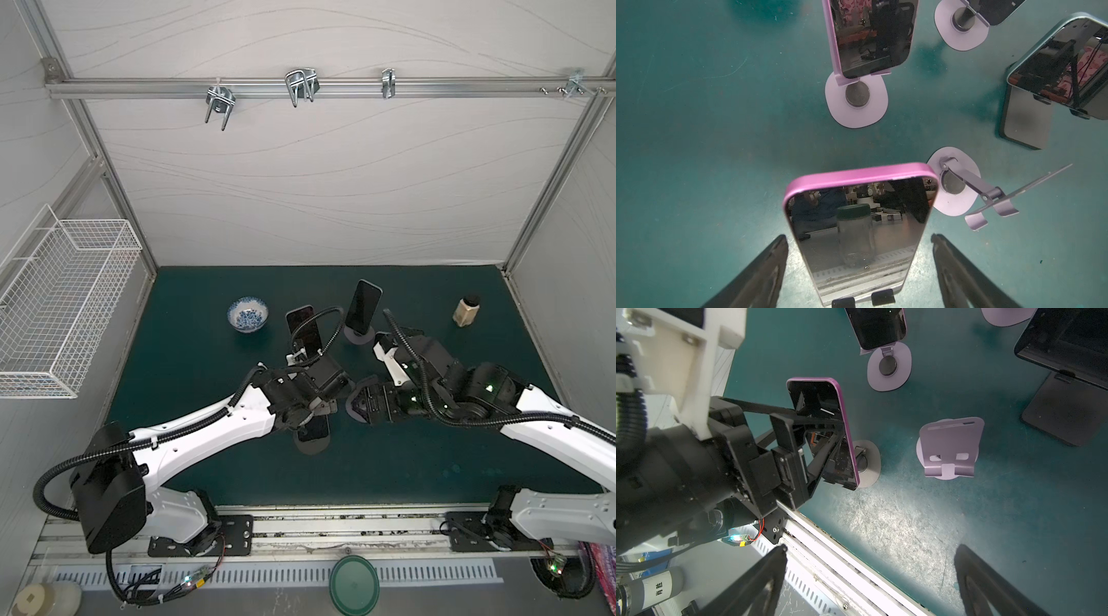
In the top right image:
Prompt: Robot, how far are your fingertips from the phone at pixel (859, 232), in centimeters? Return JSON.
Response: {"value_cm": 1.0}

